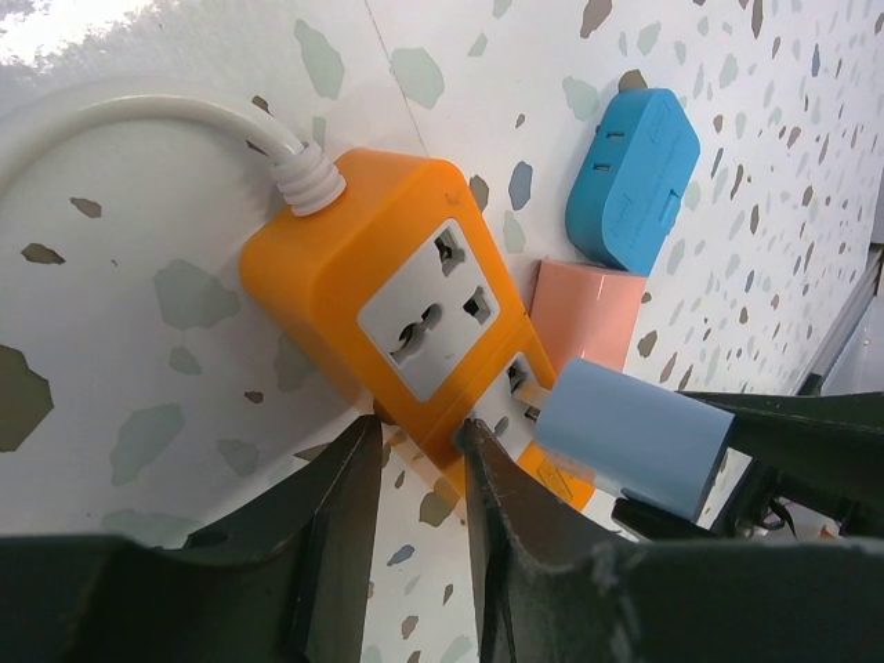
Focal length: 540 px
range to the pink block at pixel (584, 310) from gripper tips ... 7.4cm
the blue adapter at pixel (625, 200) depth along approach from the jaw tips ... 8.7cm
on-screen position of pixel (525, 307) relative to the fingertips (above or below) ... above
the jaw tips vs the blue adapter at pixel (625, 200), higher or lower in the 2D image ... lower
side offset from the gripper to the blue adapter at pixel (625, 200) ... 7.3cm to the right
